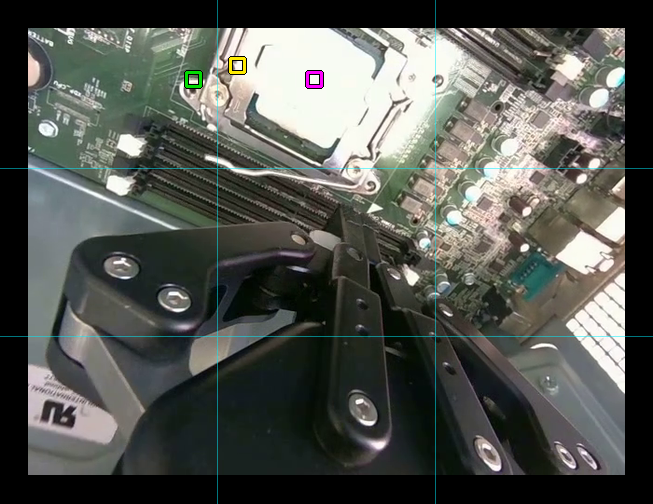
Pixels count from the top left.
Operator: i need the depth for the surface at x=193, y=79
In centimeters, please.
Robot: 15.9
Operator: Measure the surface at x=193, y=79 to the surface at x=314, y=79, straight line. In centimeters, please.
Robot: 5.3
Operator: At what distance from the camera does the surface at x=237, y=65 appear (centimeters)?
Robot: 15.2
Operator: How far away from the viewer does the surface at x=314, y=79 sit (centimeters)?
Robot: 15.4
